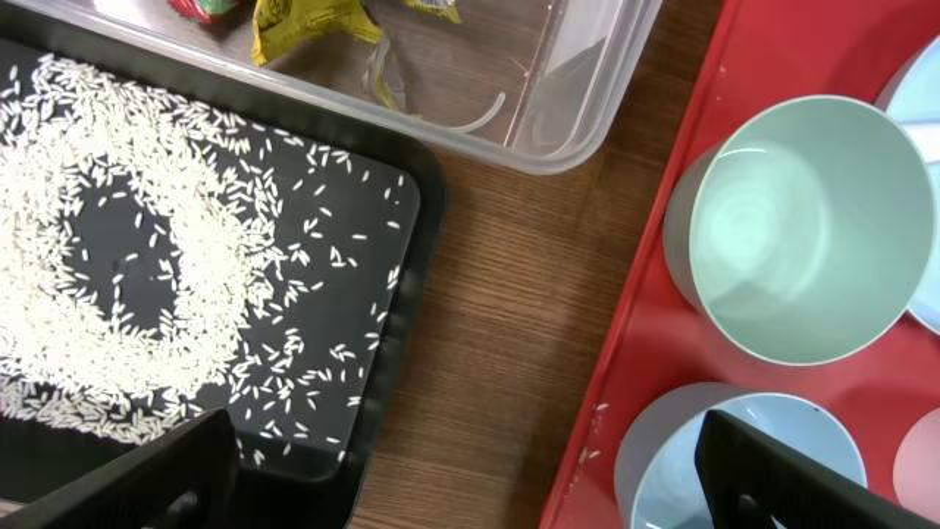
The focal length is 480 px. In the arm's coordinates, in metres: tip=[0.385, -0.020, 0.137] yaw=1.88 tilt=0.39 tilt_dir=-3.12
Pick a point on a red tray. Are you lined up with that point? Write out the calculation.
Red tray: pixel (795, 46)
Where the gripper would land: (435, 308)
Gap right in the picture ≈ 0.185 m
Gap up in the picture ≈ 0.136 m
Picture right, in the arm's axes = (cos(yaw), sin(yaw)) = (cos(1.88), sin(1.88)) = (-0.304, 0.953)
Picture up, in the arm's axes = (-sin(yaw), cos(yaw)) = (-0.953, -0.304)
Move = gap right · picture right + gap up · picture up = 0.185 · (-0.304, 0.953) + 0.136 · (-0.953, -0.304) = (-0.186, 0.135) m
Goal = tip + move = (0.385, -0.020) + (-0.186, 0.135) = (0.199, 0.115) m
Length of the move = √((-0.186)² + 0.135²) = 0.230 m
Lined up (within 0.02 m)? 0.230 ≥ 0.02, so no
